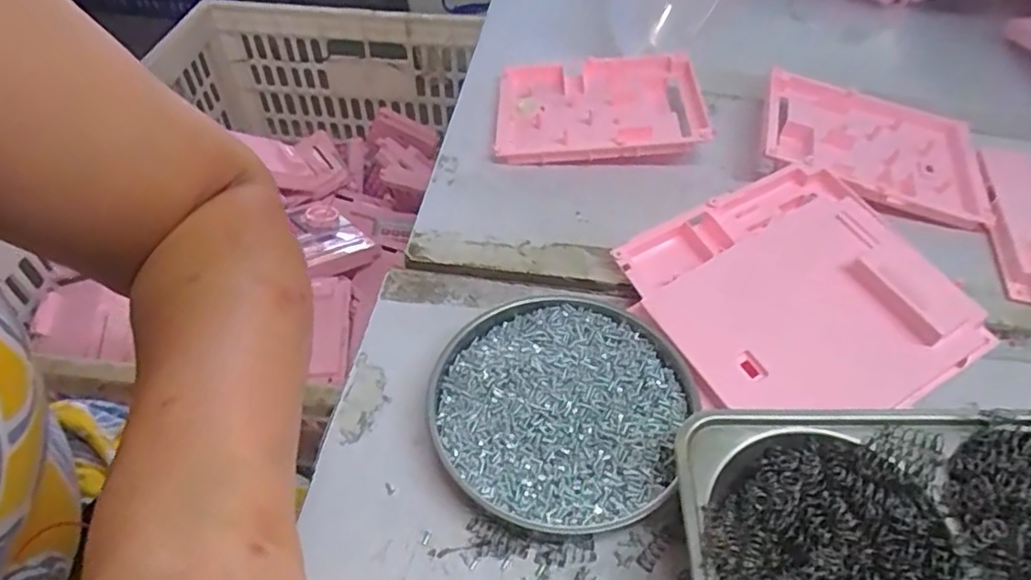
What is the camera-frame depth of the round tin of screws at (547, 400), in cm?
34.5
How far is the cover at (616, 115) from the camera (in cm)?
50.5
